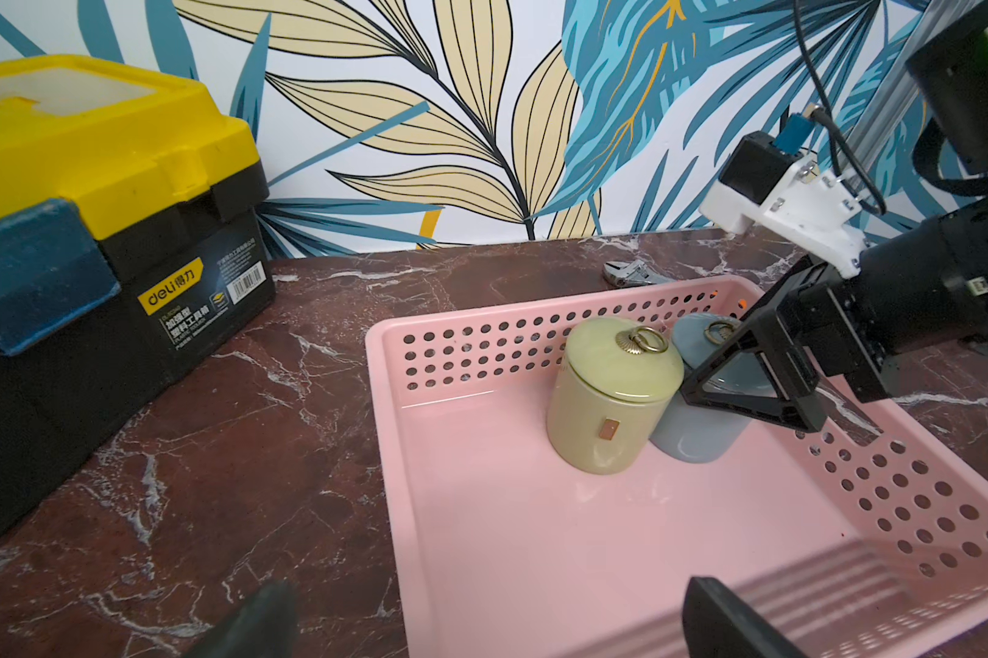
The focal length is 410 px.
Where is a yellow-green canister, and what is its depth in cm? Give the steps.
Pixel: (621, 376)
Opposite edges: (562, 367), (657, 422)
Size in pixels = sqrt((657 - 562)^2 + (422 - 367)^2) = 110 px
Real size ≈ 7.2 cm
Depth = focal length * real size / size in pixels = 410 * 7.2 / 110 = 26.8 cm
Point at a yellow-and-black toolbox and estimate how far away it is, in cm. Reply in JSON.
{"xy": [84, 181], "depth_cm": 23.5}
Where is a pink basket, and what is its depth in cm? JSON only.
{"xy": [868, 543], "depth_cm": 29.6}
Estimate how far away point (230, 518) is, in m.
0.272
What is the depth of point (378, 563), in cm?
26.1
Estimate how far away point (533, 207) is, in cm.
56.4
